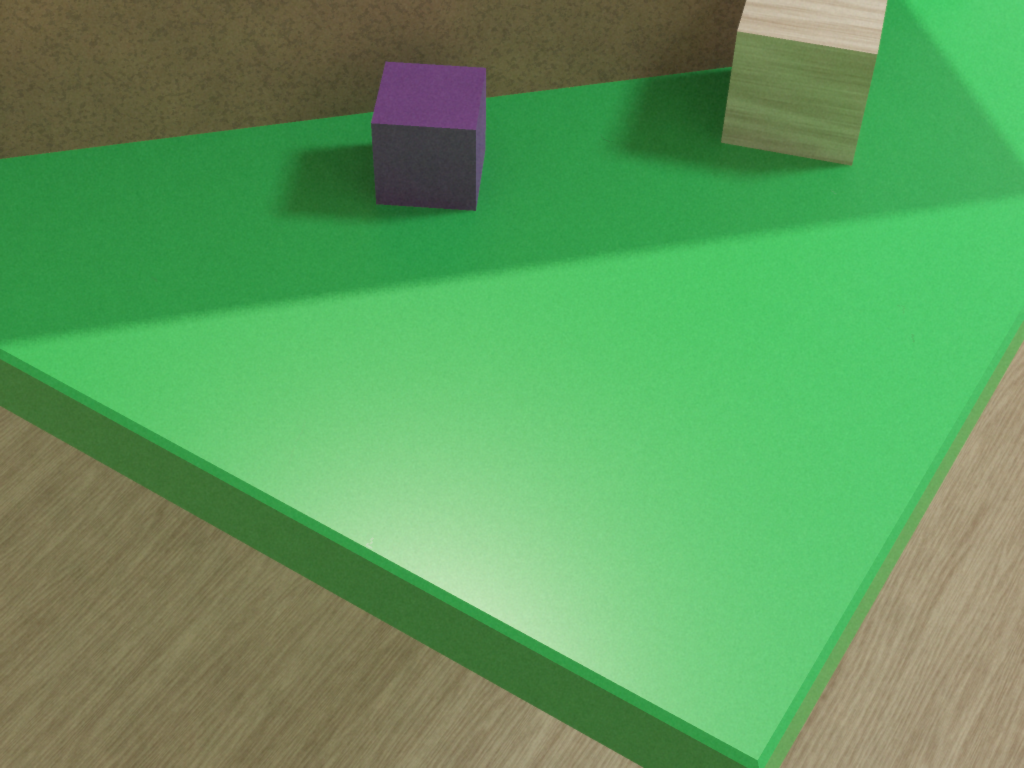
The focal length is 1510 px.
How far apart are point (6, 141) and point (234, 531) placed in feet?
0.554

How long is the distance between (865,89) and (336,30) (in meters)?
0.176

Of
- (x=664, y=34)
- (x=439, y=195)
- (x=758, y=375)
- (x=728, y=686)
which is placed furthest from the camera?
(x=664, y=34)

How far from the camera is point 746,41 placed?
494mm

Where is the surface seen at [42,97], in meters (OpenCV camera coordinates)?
(-0.155, -0.095, 0.500)

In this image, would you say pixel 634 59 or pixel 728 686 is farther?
pixel 634 59

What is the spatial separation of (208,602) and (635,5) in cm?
79.6

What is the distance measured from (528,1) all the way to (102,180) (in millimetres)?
156

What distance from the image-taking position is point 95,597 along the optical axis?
1206 mm

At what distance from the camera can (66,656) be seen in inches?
45.99

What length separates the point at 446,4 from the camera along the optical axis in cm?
50.9

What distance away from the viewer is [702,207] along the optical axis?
1.646ft

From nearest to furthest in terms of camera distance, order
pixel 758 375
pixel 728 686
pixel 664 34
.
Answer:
pixel 728 686
pixel 758 375
pixel 664 34

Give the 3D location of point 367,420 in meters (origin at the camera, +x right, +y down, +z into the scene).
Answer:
(-0.042, 0.010, 0.435)

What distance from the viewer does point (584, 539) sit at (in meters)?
0.407

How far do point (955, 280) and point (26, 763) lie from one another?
0.857 metres

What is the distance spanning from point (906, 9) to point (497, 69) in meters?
0.169

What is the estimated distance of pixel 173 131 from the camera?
20.51 inches

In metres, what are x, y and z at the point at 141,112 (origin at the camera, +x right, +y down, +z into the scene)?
(-0.126, -0.092, 0.513)

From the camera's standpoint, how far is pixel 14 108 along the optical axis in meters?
0.500

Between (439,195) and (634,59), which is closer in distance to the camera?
(439,195)

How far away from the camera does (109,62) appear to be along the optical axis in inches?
19.52

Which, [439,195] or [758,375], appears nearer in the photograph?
[758,375]
